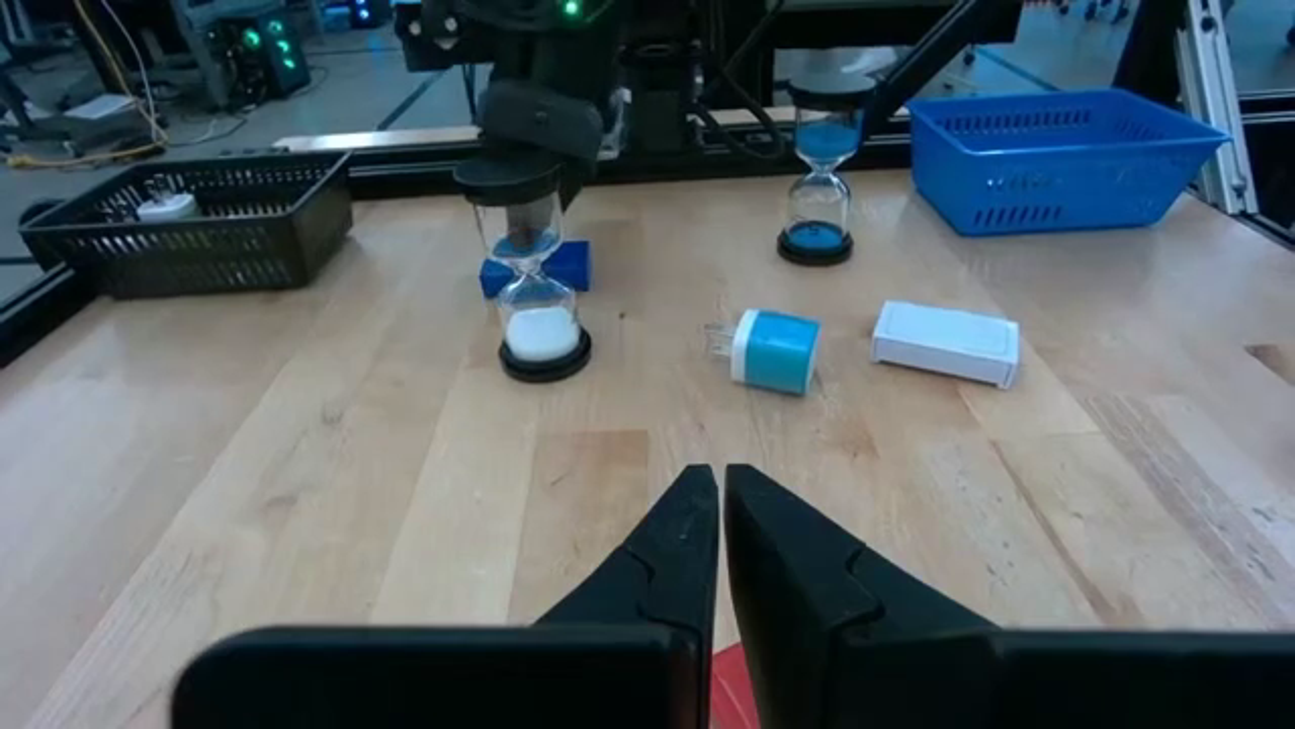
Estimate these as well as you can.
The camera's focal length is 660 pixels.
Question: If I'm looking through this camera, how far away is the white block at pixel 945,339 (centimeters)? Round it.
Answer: approx. 29 centimeters

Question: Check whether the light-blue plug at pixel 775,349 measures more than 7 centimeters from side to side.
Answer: no

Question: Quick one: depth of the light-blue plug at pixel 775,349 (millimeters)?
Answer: approx. 282 millimeters

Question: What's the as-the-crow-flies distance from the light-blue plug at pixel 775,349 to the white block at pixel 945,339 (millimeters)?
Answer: approx. 81 millimeters

